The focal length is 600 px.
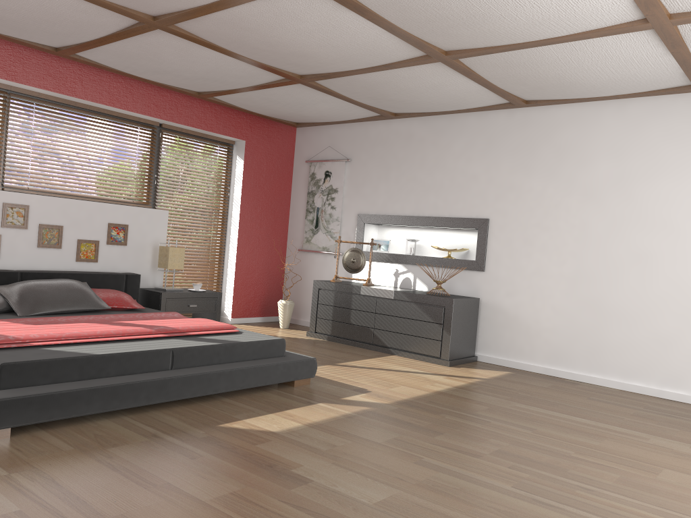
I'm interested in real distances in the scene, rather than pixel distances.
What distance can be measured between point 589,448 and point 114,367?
2581 mm

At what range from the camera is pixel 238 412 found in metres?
3.36

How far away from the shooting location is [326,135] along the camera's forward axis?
711 cm

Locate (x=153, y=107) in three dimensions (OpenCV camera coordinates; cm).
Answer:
(-189, -149, 590)

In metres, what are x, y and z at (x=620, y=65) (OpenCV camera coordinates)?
(1.83, -1.29, 3.99)

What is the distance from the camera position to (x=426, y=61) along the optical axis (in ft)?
14.2

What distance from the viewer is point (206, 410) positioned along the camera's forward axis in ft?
11.0

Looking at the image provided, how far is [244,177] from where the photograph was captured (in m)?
6.86

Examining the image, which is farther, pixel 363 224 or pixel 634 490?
pixel 363 224

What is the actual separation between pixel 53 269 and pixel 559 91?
175 inches

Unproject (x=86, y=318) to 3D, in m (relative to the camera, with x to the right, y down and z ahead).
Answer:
(-1.77, 0.40, 4.09)

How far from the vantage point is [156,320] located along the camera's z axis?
4140 mm

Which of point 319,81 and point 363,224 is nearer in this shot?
point 319,81

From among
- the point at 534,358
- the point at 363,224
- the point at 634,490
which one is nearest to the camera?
the point at 634,490

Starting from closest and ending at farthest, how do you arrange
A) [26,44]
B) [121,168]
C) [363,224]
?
1. [26,44]
2. [121,168]
3. [363,224]

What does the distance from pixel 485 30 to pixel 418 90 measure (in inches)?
55.7

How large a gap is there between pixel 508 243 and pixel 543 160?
31.9 inches

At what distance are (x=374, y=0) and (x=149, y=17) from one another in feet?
5.18

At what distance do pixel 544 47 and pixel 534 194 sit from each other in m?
1.85

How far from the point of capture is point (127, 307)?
191 inches

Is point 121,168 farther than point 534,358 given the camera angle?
Yes

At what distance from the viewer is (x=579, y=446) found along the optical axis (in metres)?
3.25

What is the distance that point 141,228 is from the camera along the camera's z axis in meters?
5.79
